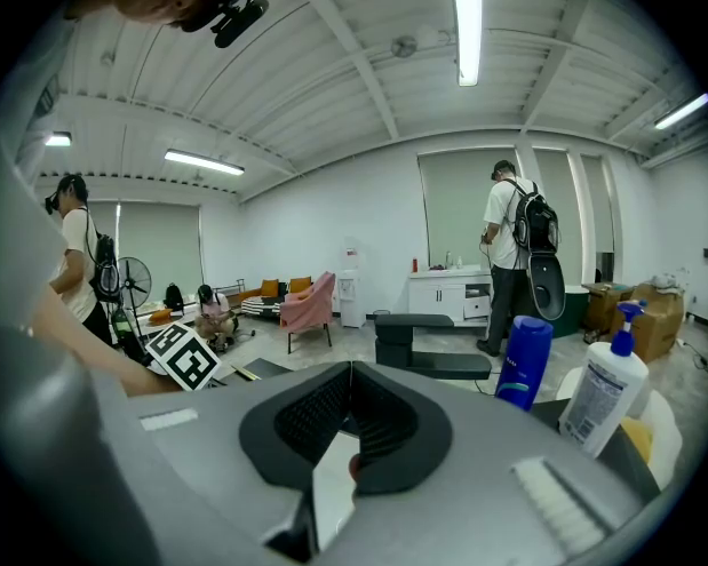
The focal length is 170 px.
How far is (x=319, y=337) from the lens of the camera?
7.417ft

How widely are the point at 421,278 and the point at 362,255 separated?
1071 millimetres

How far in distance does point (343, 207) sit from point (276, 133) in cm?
150.6

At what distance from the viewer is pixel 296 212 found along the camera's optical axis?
305.3 cm

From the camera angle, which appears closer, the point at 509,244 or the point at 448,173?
the point at 509,244

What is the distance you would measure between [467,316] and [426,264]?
90.3cm

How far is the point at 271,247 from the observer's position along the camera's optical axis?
341.7cm

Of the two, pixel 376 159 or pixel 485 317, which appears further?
pixel 376 159

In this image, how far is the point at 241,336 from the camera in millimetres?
2285

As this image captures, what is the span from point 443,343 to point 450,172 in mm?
2333

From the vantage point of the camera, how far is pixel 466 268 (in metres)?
2.01

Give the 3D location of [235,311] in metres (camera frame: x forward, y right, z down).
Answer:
(3.285, -2.559, 0.628)

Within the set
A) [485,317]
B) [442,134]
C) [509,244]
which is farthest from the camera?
[442,134]

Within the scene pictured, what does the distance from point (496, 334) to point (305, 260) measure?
2980 mm

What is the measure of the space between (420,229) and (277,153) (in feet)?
8.42

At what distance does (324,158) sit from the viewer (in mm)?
2469

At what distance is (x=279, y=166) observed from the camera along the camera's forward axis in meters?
2.43

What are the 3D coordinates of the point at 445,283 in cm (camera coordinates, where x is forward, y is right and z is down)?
(182.1, 103.0, 0.3)

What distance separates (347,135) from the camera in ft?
6.84

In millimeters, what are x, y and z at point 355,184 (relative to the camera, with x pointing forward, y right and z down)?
(2560, 20, -1586)

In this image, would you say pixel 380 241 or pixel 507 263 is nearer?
pixel 507 263

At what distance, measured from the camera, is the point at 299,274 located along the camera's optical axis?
3.21m

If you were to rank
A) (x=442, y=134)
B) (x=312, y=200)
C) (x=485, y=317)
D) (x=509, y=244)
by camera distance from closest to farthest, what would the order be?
(x=509, y=244), (x=485, y=317), (x=442, y=134), (x=312, y=200)
